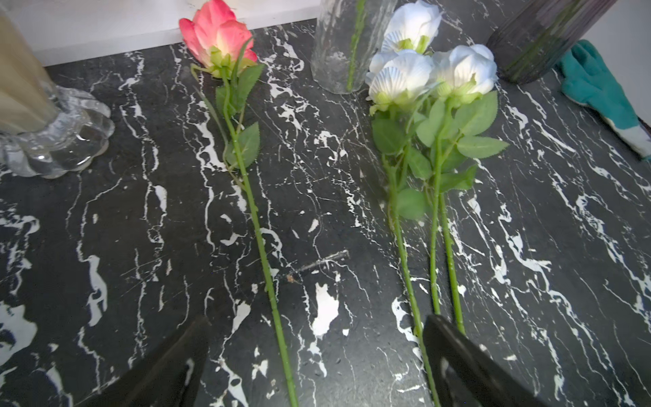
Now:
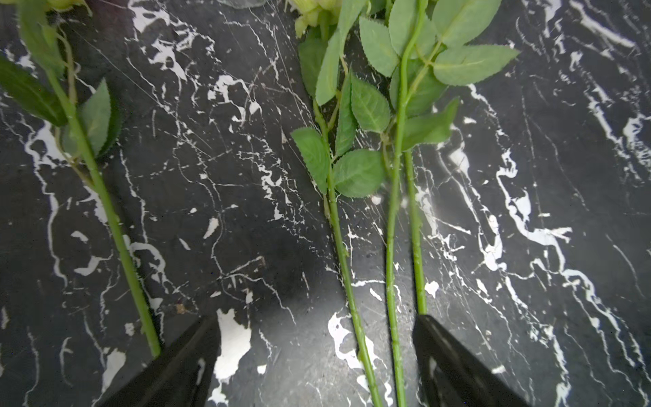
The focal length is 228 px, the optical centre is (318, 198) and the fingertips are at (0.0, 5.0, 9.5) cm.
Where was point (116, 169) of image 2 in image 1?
[253, 178]
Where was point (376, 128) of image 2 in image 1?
[422, 177]
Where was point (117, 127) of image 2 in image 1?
[258, 151]
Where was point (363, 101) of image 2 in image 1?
[413, 159]
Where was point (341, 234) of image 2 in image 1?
[401, 242]
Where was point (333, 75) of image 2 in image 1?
[400, 140]
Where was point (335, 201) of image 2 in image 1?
[397, 219]
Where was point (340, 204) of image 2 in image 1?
[399, 222]
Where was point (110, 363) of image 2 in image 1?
[239, 311]
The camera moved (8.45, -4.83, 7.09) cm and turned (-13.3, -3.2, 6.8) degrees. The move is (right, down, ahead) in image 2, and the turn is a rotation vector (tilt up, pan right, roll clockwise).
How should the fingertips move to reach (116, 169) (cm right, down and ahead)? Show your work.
In image 1: (253, 178)
Lens distortion: small
Corrected for the turn = (253, 178) rotated by (13.3, 3.2, -6.8) degrees = (259, 131)
Shift in x = 259 - 116 = 143 px
Pixels from centre = 259 - 318 = -59 px
Depth = (focal length · move right - pixels from centre · move ahead) / shift = (228 · 8.45 - (-59) · 7.09) / 143 = (1926.6 - (-418.31)) / 143 = 2344.91 / 143 = 16.4 cm
Right of the camera = (x - centre x) · depth / focal length = (116 - 318) · 16.4 / 228 = -14.5 cm
Down from the camera = (y - centre y) · depth / focal length = (169 - 198) · 16.4 / 228 = -2.1 cm
From the fingertips = (right, down, depth) - fingertips = (-14.5, -2.1, 16.4) - (0.0, 5.0, 9.5) = (-14.5, -7.1, 6.9) cm
Between the fingers? no
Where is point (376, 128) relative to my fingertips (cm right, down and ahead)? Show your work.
In image 1: (422, 177)
Lens distortion: small
Corrected for the turn = (422, 177) rotated by (13.3, 3.2, -6.8) degrees = (438, 106)
Shift in x = 438 - 376 = 62 px
Pixels from centre = 438 - 318 = 120 px
Depth = (focal length · move right - pixels from centre · move ahead) / shift = (228 · 8.45 - 120 · 7.09) / 62 = (1926.6 - 850.8) / 62 = 1075.8 / 62 = 17.4 cm
Right of the camera ≈ 4.4 cm
Down from the camera ≈ -5.0 cm
From the fingertips = (right, down, depth) - fingertips = (4.4, -5.0, 17.4) - (0.0, 5.0, 9.5) = (4.4, -10.0, 7.9) cm
Between the fingers? no
